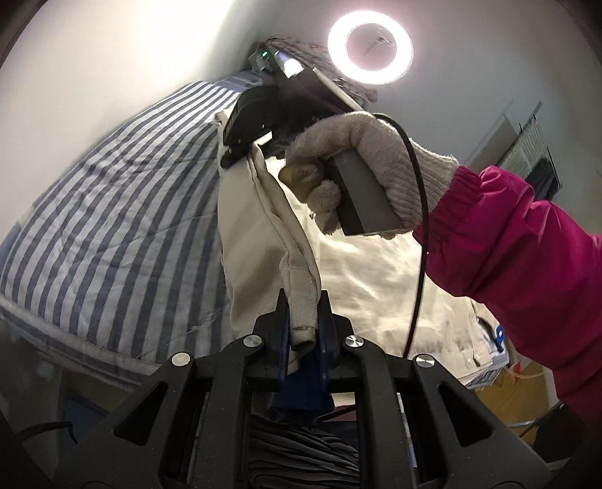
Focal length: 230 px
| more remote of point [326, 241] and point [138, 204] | Point [326, 241]. |
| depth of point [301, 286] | 11 centimeters. |
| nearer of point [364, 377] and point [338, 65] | Point [364, 377]. |
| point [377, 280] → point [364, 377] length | 29 centimeters. |
